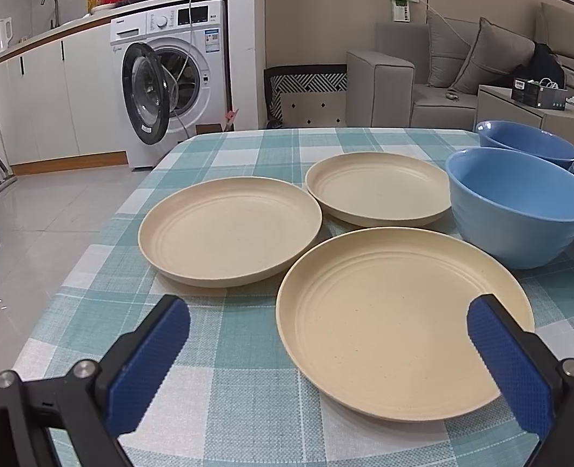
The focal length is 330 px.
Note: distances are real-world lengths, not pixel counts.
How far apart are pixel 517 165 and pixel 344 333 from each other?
28.6cm

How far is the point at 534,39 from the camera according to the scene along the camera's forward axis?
5.140 feet

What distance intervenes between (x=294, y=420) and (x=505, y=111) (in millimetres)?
1155

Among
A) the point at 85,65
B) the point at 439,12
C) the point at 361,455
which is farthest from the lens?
the point at 439,12

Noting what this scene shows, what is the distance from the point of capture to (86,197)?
1502 millimetres

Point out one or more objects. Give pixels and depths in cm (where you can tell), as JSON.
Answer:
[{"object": "washing machine", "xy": [174, 79]}, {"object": "table", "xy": [244, 425], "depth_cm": 18.6}]

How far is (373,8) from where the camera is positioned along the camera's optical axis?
165.2 cm

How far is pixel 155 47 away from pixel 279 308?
1.568 m

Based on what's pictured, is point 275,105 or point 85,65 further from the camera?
point 275,105

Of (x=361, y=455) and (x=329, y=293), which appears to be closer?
(x=361, y=455)

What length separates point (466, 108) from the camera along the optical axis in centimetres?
125.9

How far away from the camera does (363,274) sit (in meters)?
0.291

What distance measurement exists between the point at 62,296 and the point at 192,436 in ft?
0.684

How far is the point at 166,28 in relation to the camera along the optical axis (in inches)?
50.23

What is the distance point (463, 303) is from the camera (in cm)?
24.9

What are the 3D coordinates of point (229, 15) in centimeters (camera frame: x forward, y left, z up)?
(129.1, 29.9, 99.8)

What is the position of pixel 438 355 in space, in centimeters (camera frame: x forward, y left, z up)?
(21.2, -10.7, -9.2)

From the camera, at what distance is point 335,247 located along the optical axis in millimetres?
300
